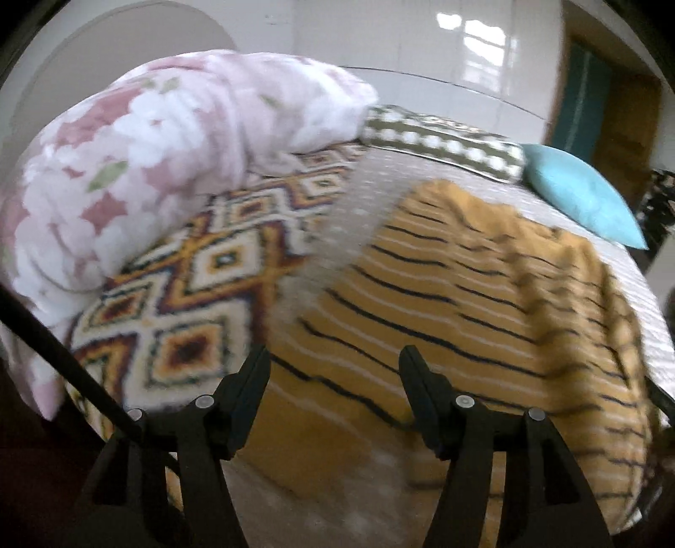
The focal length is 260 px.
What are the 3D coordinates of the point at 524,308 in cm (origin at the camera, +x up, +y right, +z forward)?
(-2.9, 21.5, 23.9)

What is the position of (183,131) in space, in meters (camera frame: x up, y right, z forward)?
(0.192, -0.194, 0.244)

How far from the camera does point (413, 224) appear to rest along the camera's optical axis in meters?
0.32

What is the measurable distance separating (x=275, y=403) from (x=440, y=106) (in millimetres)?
2260

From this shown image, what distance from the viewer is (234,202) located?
382 mm

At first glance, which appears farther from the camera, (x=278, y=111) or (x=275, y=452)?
(x=278, y=111)

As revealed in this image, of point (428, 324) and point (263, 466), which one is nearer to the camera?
point (263, 466)

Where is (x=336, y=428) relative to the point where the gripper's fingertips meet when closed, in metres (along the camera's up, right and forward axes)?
(-0.062, 0.000, 0.023)

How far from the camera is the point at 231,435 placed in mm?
64

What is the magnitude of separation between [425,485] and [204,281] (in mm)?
284

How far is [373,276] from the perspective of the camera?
0.859ft

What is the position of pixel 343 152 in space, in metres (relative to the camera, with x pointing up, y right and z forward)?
(0.313, 0.017, 0.568)

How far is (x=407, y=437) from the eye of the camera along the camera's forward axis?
0.15 meters

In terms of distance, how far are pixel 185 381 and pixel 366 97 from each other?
2.385 ft

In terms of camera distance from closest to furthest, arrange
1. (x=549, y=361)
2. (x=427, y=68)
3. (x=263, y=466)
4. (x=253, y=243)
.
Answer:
(x=263, y=466), (x=549, y=361), (x=253, y=243), (x=427, y=68)

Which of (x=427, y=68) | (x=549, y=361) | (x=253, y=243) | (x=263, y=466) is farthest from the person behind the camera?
(x=427, y=68)

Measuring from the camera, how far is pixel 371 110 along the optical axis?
525mm

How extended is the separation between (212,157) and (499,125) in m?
2.24

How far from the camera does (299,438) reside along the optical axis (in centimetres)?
14.8

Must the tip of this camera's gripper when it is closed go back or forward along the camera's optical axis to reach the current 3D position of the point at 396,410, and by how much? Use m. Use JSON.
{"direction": "forward", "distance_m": 0.030}

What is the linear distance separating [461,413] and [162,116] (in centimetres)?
38.6

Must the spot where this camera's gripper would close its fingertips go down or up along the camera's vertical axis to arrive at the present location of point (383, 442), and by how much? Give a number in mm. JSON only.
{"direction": "down", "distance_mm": 75}

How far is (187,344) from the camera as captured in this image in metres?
0.21

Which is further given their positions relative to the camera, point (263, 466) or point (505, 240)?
point (505, 240)

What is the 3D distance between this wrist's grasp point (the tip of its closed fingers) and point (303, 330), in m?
0.08

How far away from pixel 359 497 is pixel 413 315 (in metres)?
0.16

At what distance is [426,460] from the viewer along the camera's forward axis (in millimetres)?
138
